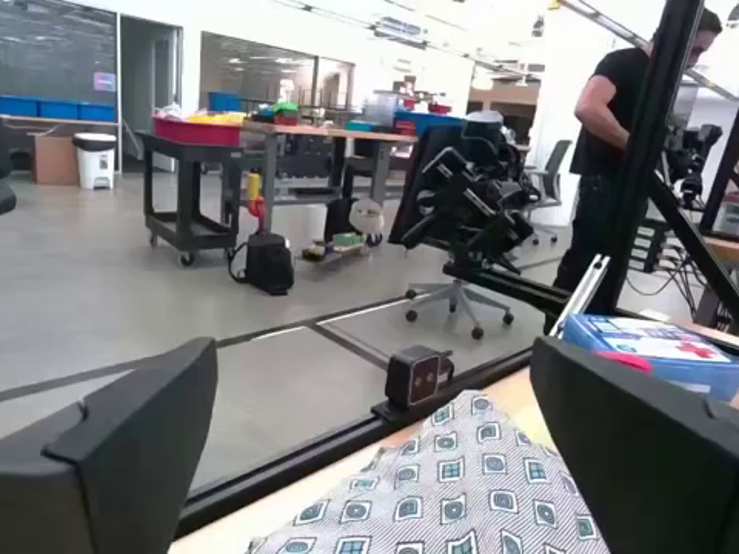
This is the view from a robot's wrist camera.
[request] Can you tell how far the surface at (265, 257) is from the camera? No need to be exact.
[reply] about 9ft
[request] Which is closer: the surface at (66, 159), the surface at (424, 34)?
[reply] the surface at (66, 159)
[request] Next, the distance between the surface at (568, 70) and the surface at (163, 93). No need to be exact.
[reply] about 13ft
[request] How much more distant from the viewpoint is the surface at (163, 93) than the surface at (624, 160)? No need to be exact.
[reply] about 14ft
